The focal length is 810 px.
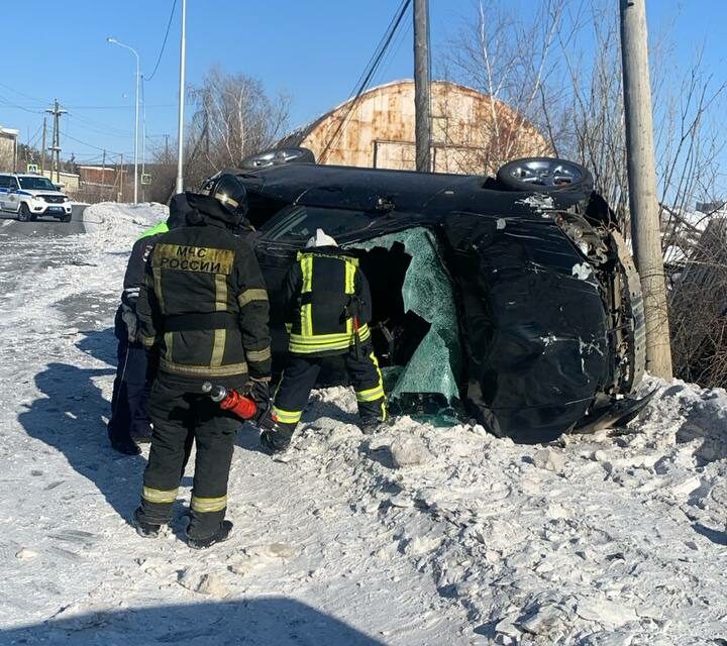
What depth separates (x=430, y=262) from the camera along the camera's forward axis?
534 cm

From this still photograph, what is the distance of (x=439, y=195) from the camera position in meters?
5.59

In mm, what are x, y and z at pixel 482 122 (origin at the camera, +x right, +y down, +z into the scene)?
(2692, -4547, 18344)

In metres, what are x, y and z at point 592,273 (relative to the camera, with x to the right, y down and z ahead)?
(1.38, -0.30, 4.89)

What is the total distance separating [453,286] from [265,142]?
98.1ft

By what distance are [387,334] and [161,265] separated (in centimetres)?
255

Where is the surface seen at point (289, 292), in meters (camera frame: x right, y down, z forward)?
(-0.46, -0.19, 5.05)

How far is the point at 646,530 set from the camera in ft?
12.4

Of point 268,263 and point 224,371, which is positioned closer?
point 224,371

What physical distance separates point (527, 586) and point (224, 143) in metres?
33.4

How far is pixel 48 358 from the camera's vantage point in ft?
25.1

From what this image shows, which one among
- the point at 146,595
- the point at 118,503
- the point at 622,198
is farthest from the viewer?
the point at 622,198

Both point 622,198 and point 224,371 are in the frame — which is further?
point 622,198

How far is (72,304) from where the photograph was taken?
11047 mm

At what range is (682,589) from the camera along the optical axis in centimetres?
321

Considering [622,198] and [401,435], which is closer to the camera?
[401,435]

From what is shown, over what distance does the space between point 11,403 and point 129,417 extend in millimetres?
1549

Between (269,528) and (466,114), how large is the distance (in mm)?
17580

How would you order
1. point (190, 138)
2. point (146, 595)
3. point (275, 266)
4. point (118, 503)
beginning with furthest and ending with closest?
point (190, 138), point (275, 266), point (118, 503), point (146, 595)

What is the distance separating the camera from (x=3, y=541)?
12.7ft

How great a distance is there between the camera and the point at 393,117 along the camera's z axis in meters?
25.6

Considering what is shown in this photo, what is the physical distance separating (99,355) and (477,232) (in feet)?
14.9

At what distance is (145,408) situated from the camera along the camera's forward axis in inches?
203
